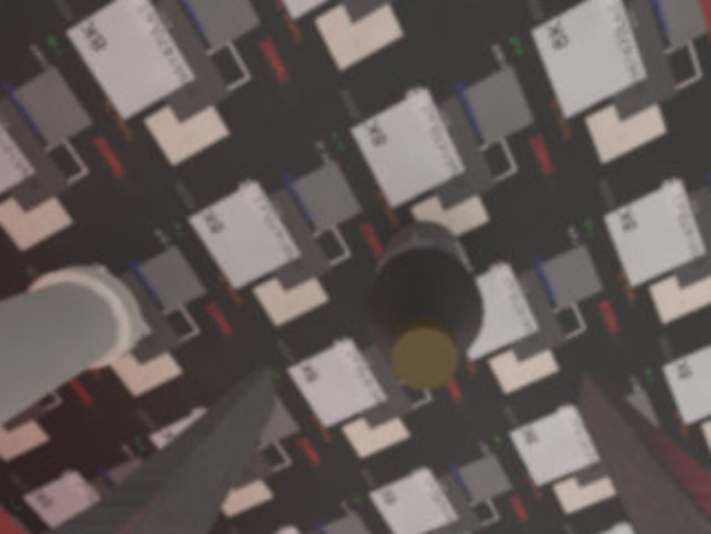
farthest of the bottle seen at [424, 295] and pixel [29, 29]	Pixel [29, 29]
viewer distance to pixel [32, 242]	0.434 metres
pixel [421, 74] range from camera	0.349 metres
estimated depth of pixel [253, 240]	0.403 metres
deeper object, pixel [428, 171] vs pixel [36, 422]	Pixel [36, 422]
distance from camera to pixel [585, 96]	0.331 metres
estimated 3D distance, the bottle seen at [424, 295] to pixel [253, 240]	0.223 metres
